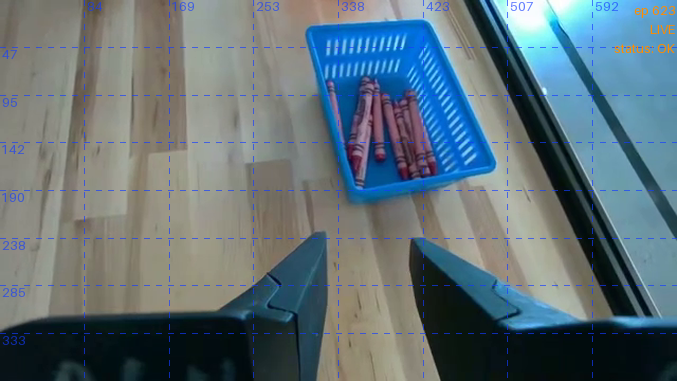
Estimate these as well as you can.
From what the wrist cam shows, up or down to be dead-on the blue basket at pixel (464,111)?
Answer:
up
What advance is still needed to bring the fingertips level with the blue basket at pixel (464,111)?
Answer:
about 18.2 cm
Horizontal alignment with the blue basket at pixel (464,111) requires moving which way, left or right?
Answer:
right
